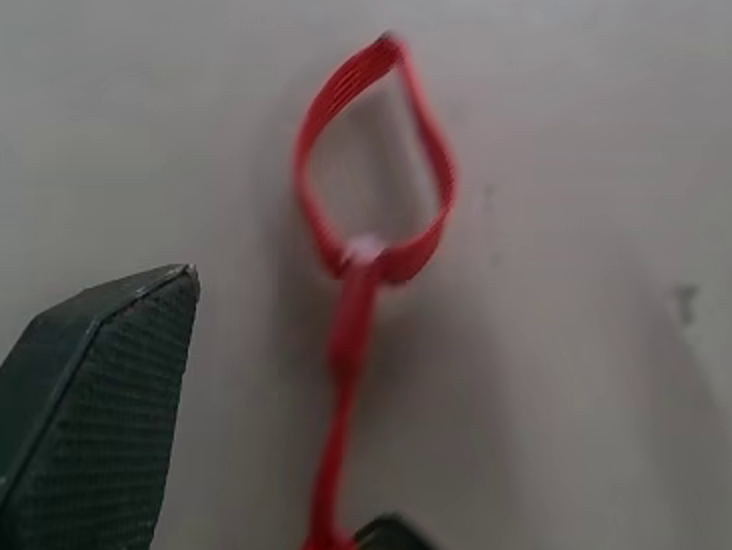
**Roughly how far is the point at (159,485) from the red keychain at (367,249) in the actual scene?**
1.7 inches

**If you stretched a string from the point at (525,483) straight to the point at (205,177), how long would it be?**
2.6 inches

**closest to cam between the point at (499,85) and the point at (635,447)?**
the point at (635,447)

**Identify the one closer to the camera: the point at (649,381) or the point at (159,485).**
the point at (159,485)

